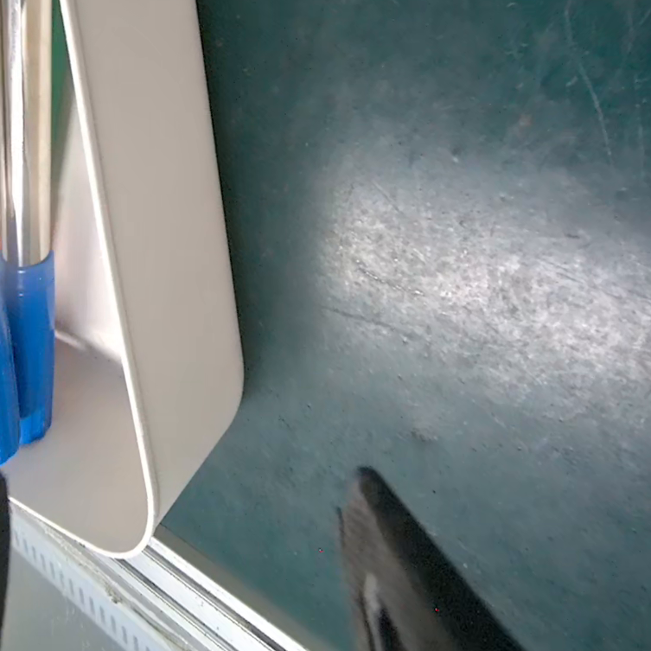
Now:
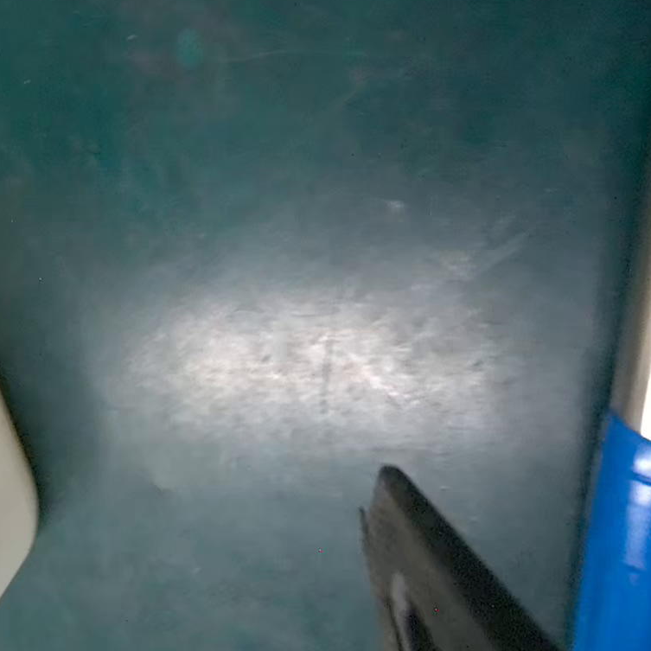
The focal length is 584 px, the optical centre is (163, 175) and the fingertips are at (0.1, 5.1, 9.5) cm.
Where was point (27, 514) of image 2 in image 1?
[231, 397]
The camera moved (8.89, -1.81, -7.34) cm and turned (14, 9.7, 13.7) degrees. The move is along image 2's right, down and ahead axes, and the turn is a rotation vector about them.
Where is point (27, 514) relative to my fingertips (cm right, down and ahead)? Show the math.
In image 1: (231, 397)
Lens distortion: small
With the camera's turn undone = (231, 397) rotated by (-14, -9.7, -13.7) degrees = (210, 561)
Shift in x = 210 - 27 = 183 px
Pixels from centre = 210 - 163 = 47 px
Depth = (focal length * move right - pixels from centre * move ahead) / shift = (584 * 8.89 - 47 * (-7.34)) / 183 = (5191.76 - (-344.98)) / 183 = 5536.74 / 183 = 30.3 cm
Right of the camera ≈ -7.1 cm
Down from the camera ≈ 16.5 cm
From the fingertips = (right, down, depth) - fingertips = (-7.1, 16.5, 30.3) - (0.1, 5.1, 9.5) = (-7.2, 11.4, 20.8) cm
If I closed now, would that point be between the fingertips? no
